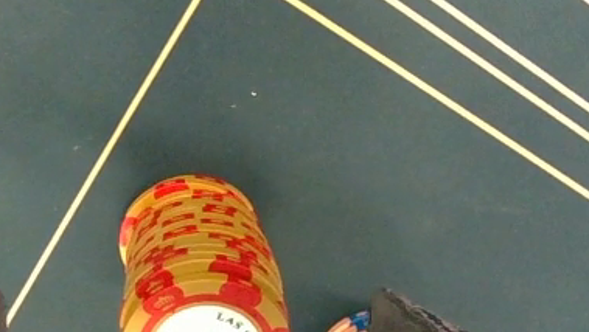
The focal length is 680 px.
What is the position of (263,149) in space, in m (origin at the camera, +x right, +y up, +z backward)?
(-0.009, 0.004, -0.191)

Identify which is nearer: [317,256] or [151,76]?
[151,76]

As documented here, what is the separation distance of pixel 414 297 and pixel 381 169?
4.8cm

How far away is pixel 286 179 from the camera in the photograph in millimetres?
196

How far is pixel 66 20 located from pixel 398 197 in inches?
4.17

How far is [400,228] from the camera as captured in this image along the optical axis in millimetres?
209

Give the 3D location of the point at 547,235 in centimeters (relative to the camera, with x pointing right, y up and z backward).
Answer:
(7.6, -2.2, -21.8)

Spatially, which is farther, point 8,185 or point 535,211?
point 535,211

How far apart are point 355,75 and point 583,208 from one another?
8.5cm

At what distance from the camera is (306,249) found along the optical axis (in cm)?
20.7

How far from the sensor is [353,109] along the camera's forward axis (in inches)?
7.50

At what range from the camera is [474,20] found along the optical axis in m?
0.186

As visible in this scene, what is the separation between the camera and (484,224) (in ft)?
0.700

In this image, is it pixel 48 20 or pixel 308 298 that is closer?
pixel 48 20

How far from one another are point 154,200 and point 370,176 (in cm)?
6.2

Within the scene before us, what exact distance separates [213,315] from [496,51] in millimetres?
103

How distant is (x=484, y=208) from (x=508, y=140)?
0.86 inches

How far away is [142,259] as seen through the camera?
159 millimetres

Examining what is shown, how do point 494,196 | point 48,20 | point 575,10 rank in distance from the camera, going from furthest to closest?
point 494,196, point 575,10, point 48,20

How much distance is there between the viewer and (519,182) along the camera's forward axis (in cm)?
20.9

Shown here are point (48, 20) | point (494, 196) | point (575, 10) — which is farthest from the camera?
point (494, 196)

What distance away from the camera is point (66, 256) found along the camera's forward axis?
19.5 centimetres

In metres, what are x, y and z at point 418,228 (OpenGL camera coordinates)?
(0.037, -0.019, -0.210)
